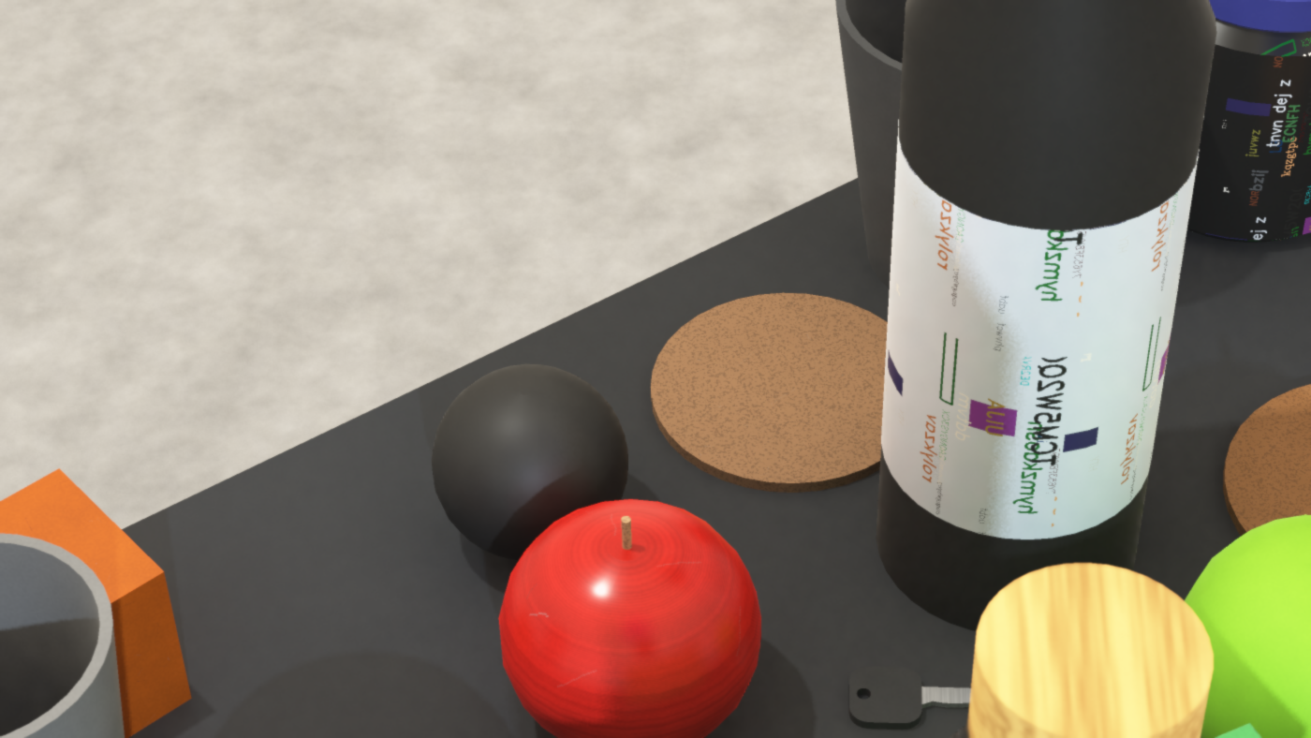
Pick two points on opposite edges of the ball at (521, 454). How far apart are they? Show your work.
True size ≈ 5.5 cm
Opposite edges: (441, 503), (609, 403)
Apparent size = sqrt((609 - 441)^2 + (503 - 403)^2) = 196 px
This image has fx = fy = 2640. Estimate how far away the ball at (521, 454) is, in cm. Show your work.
Depth = focal length * true size / apparent size = 2640 * 5.5 / 196 = 74.1 cm
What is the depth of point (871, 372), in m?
0.822
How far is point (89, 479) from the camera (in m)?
2.029
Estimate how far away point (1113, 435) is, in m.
0.701
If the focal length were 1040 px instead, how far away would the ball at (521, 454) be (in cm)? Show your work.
Depth = focal length * true size / apparent size = 1040 * 5.5 / 196 = 29.2 cm
